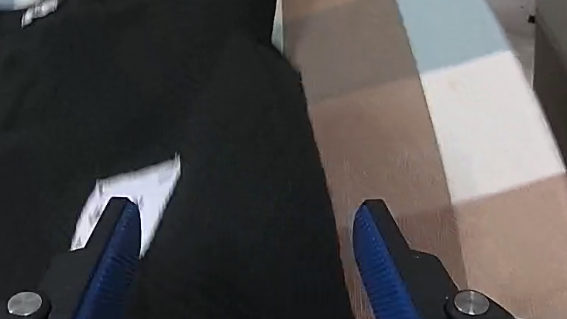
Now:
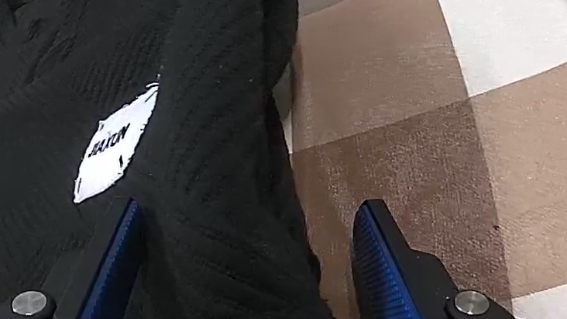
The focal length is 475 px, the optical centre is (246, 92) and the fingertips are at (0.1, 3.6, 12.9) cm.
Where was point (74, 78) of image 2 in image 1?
[63, 135]
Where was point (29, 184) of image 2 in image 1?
[16, 236]
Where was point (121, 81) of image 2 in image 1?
[117, 148]
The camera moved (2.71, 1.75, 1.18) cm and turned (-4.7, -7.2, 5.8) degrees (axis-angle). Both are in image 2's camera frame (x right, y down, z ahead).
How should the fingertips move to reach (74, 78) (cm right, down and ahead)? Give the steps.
Match in image 1: (63, 135)
Lens distortion: small
With the camera's turn undone = (63, 135) rotated by (4.7, 7.2, -5.8) degrees = (132, 110)
Parallax in x = 132 − 74 = 58 px
Pixels from centre = 132 − 246 = -114 px
Depth = (focal length × move right − pixels from centre × move ahead) / parallax = (475 × 2.71 − (-114) × 1.18) / 58 = (1287.25 − (-134.52)) / 58 = 1421.77 / 58 = 24.5 cm
Right of the camera ≈ -9.3 cm
Down from the camera ≈ -0.8 cm
Offset = (right, down, depth) − fingertips = (-9.3, -0.8, 24.5) − (0.1, 3.6, 12.9) = (-9.4, -4.4, 11.6) cm
Would closing now pinch that exact spot? no
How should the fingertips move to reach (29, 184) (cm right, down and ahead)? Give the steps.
Match in image 1: (16, 236)
Lens distortion: too large to triangulate
Estimated depth ≈ 23.5 cm
Right of the camera ≈ -11.8 cm
Down from the camera ≈ 5.0 cm
Offset = (right, down, depth) − fingertips = (-11.8, 5.0, 23.5) − (0.1, 3.6, 12.9) = (-11.9, 1.4, 10.6) cm
Would closing now pinch that exact spot? no
